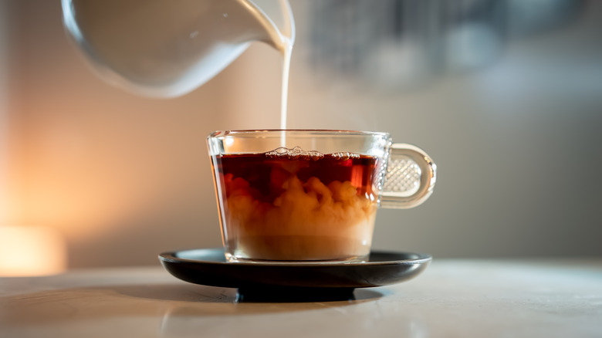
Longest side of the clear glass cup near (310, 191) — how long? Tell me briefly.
Maybe 10.7 centimeters.
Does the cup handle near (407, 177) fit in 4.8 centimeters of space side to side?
yes
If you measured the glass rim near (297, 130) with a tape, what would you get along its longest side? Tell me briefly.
Estimated 8.6 centimeters.
